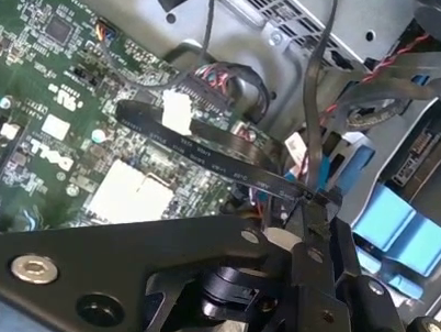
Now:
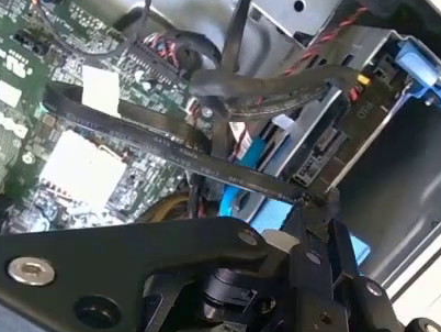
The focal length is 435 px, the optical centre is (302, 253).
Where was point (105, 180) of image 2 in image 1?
[152, 208]
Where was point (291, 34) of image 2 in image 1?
[362, 60]
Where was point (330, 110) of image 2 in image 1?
[423, 118]
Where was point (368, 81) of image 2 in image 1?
out of view
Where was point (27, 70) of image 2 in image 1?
[78, 104]
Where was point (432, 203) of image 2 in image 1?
out of view
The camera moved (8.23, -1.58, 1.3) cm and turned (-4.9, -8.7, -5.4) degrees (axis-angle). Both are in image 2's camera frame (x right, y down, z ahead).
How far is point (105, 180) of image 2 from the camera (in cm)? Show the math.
In image 1: (152, 208)
Lens distortion: small
Without the rotation = (152, 208) rotated by (4.9, 8.7, 5.4) degrees = (228, 162)
Shift in x = 228 − 105 = 123 px
Pixels from centre = 228 − 302 = -74 px
Depth = (focal length × move right − pixels from centre × move ahead) / shift = (435 × 8.23 − (-74) × 1.3) / 123 = (3580.05 − (-96.2)) / 123 = 3676.25 / 123 = 29.9 cm
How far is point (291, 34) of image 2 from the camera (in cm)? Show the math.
In image 1: (362, 60)
Lens distortion: small
Without the rotation = (362, 60) rotated by (4.9, 8.7, 5.4) degrees = (457, 16)
Shift in x = 457 − 291 = 166 px
Pixels from centre = 457 − 302 = 155 px
Depth = (focal length × move right − pixels from centre × move ahead) / shift = (435 × 8.23 − 155 × 1.3) / 166 = (3580.05 − 201.5) / 166 = 3378.55 / 166 = 20.4 cm
